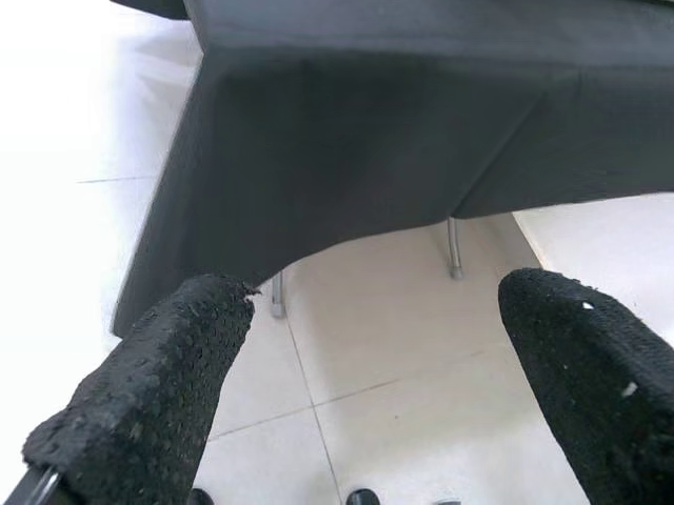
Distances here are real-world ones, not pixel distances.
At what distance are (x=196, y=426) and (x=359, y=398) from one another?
2.762 feet

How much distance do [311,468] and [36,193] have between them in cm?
76.6

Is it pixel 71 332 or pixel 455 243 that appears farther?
pixel 455 243

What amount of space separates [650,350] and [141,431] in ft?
0.241

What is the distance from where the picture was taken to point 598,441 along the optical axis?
0.219 ft

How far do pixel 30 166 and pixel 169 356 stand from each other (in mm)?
1045

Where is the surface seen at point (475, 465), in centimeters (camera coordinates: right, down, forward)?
(27.5, 43.0, 87.7)

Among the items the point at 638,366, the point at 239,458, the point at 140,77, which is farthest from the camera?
the point at 140,77

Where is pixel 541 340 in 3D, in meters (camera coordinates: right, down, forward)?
(0.039, 0.016, 0.083)

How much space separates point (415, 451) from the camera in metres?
0.852

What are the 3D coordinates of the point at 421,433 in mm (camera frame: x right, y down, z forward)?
(164, 364, 874)

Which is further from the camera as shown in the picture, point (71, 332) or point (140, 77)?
point (140, 77)

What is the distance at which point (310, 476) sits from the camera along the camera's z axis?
2.523 ft

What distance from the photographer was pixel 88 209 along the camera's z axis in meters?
0.880

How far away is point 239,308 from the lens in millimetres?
94

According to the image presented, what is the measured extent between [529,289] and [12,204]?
1.020 metres

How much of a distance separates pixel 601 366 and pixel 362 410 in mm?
846

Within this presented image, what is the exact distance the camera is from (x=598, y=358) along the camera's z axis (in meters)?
0.066

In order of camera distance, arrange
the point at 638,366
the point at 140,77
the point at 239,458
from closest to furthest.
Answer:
the point at 638,366
the point at 239,458
the point at 140,77

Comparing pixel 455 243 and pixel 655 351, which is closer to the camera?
pixel 655 351

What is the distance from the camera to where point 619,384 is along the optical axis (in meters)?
0.062

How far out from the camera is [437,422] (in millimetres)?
898

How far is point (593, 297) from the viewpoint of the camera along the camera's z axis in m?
0.078
